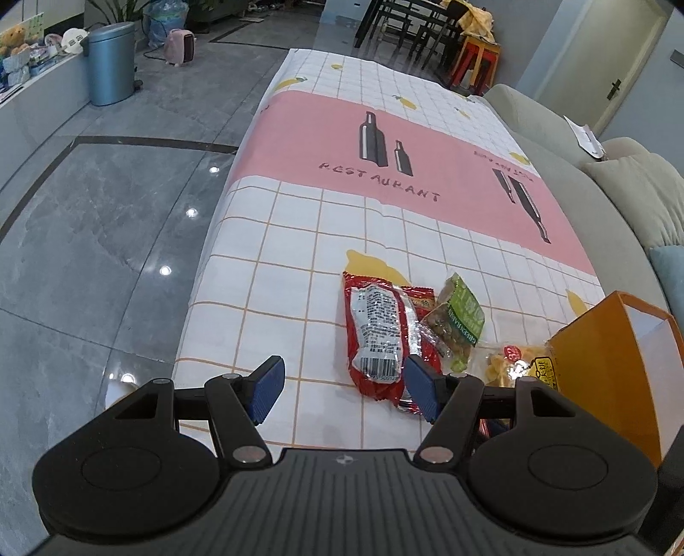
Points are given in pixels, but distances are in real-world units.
distance from pixel x=504, y=360 to pixel x=217, y=402: 0.246 m
direct distance pixel x=264, y=46–pixel x=379, y=510: 2.585 m
pixel x=450, y=106 distance to camera: 0.685 m
